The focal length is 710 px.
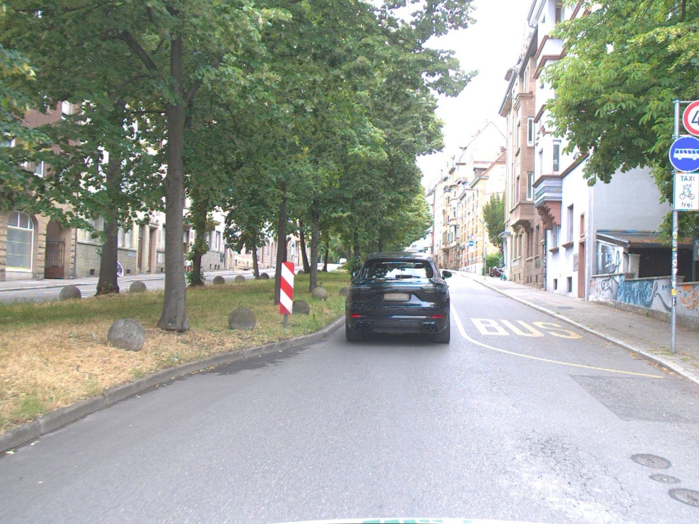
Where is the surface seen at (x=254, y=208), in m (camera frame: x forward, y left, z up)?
(23.81, 3.17, 1.70)

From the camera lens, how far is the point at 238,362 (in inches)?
421

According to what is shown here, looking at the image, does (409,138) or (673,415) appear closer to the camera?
(673,415)

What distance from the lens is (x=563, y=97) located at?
604 inches

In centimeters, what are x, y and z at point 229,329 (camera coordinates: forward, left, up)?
(1276, 215, -115)

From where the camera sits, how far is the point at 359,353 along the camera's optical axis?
1177 centimetres

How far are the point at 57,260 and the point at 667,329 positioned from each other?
31.7m

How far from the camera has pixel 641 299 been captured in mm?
20619

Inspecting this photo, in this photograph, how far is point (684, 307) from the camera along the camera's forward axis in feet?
56.8

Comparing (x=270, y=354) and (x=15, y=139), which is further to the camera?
(x=270, y=354)

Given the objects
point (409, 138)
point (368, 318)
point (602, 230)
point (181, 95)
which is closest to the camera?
point (181, 95)

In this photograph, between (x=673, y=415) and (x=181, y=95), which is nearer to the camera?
(x=673, y=415)

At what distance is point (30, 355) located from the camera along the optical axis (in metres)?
8.61

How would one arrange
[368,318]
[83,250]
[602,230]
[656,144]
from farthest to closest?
[83,250] → [602,230] → [656,144] → [368,318]

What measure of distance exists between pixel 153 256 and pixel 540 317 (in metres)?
34.6

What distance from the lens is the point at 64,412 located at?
21.5 feet

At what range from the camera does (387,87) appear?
12252mm

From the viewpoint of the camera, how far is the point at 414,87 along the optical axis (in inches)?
453

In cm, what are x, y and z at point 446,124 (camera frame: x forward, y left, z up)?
(3508, -486, 658)

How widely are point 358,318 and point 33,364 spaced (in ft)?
18.3

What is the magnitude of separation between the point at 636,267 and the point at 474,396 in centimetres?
1734

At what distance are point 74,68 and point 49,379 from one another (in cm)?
490

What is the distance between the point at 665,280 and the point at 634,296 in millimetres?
2955
